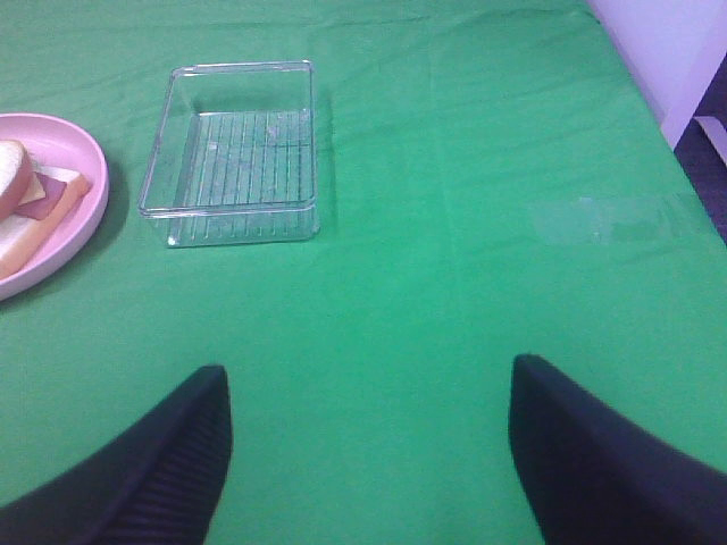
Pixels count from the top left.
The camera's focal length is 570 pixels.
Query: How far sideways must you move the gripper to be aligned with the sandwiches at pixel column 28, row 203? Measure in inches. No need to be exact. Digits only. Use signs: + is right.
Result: -10
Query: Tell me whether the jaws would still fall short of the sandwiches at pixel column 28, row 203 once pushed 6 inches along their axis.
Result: yes
